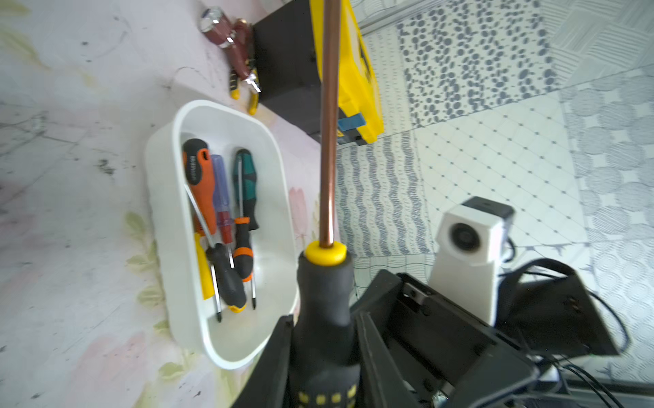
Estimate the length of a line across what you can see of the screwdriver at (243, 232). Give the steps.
Physical size ≈ 16.8 cm
Edges: (241, 149), (245, 281)
Size in the image = √((245 - 241)² + (281 - 149)²) = 132 px
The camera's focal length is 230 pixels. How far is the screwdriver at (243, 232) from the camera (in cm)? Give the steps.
Depth = focal length · physical size / size in the image = 230 · 16.8 / 132 = 29.3 cm
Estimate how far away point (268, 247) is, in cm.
34.9
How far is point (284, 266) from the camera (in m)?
0.342
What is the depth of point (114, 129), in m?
0.208
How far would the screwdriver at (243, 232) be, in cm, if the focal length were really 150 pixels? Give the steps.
Depth = focal length · physical size / size in the image = 150 · 16.8 / 132 = 19.1 cm
